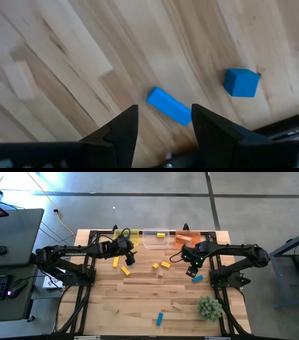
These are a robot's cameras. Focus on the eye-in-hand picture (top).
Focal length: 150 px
How far must you still advance to be level with the blue cube at pixel (x=241, y=83), in centimeters? 8.3
What side-to-side motion aligns the claw with the blue cube at pixel (x=241, y=83), in centimeters? Use signs: + is right. 10.0
